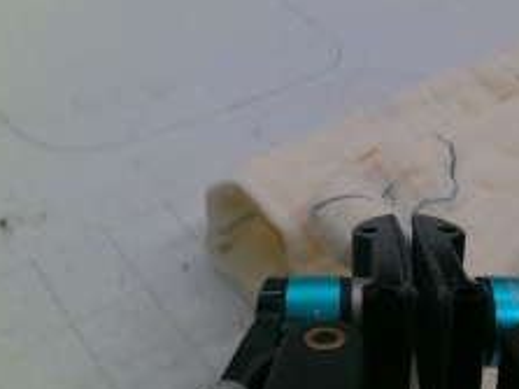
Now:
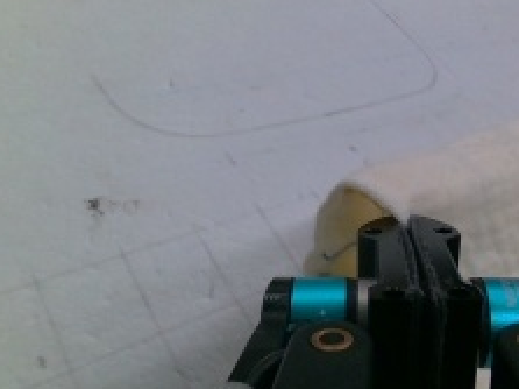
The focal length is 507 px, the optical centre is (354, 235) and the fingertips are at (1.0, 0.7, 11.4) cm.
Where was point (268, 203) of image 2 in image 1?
[175, 196]
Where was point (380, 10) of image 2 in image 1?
[281, 3]
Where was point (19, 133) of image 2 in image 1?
out of view
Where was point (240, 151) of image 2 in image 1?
[144, 154]
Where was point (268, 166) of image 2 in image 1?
[173, 163]
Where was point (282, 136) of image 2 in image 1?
[186, 134]
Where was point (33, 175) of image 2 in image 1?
out of view
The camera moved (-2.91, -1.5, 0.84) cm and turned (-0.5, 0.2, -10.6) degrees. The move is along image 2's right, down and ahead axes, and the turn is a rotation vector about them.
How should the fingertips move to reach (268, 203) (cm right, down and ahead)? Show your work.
In image 1: (175, 196)
Lens distortion: small
Corrected for the turn = (175, 196) rotated by (0.5, -0.2, 10.6) degrees = (184, 159)
Parallax in x = 184 − 268 = -84 px
Pixels from centre = 184 − 354 = -170 px
Depth = (focal length × move right − pixels from centre × move ahead) / parallax = (507 × (-2.91) − (-170) × 0.84) / (-84) = (-1475.37 − (-142.8)) / (-84) = -1332.57 / (-84) = 15.9 cm
Right of the camera = (x − centre x) × depth / focal length = (268 − 354) × 15.9 / 507 = -2.7 cm
Down from the camera = (y − centre y) × depth / focal length = (203 − 235) × 15.9 / 507 = -1.0 cm
From the fingertips = (right, down, depth) − fingertips = (-2.7, -1.0, 15.9) − (1.0, 0.7, 11.4) = (-3.7, -1.7, 4.5) cm
Would the fingertips close on that exact spot? no
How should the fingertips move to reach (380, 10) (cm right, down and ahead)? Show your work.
In image 1: (281, 3)
Lens distortion: small
Corrected for the turn = (281, 3) rotated by (0.5, -0.2, 10.6) degrees = (323, -12)
Parallax in x = 323 − 380 = -57 px
Pixels from centre = 323 − 354 = -31 px
Depth = (focal length × move right − pixels from centre × move ahead) / parallax = (507 × (-2.91) − (-31) × 0.84) / (-57) = (-1475.37 − (-26.04)) / (-57) = -1449.33 / (-57) = 25.4 cm
Right of the camera = (x − centre x) × depth / focal length = (380 − 354) × 25.4 / 507 = 1.3 cm
Down from the camera = (y − centre y) × depth / focal length = (10 − 235) × 25.4 / 507 = -11.3 cm
From the fingertips = (right, down, depth) − fingertips = (1.3, -11.3, 25.4) − (1.0, 0.7, 11.4) = (0.3, -12.0, 14.0) cm
Would the fingertips close on that exact spot? no
